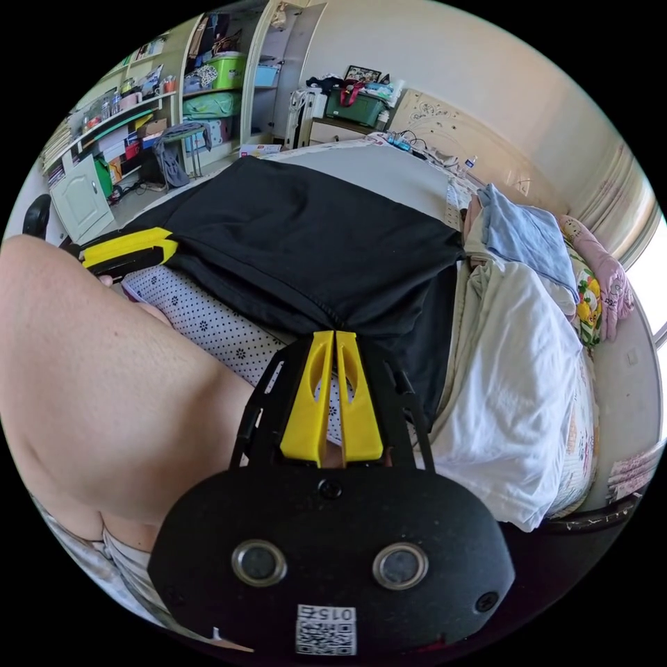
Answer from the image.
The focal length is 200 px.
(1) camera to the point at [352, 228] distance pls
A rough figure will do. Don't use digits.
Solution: Forty-three centimetres
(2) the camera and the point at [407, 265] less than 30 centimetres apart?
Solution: No
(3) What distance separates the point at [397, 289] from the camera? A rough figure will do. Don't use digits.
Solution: Thirty-six centimetres
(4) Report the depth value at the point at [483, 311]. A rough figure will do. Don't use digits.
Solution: Forty-one centimetres
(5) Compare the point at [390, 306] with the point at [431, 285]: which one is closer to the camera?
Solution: The point at [390, 306]
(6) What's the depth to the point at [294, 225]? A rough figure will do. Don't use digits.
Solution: Thirty-nine centimetres
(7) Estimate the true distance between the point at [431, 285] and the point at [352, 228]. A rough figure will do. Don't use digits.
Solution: Twenty-four centimetres
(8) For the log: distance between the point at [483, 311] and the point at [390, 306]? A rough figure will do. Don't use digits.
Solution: Twenty-eight centimetres
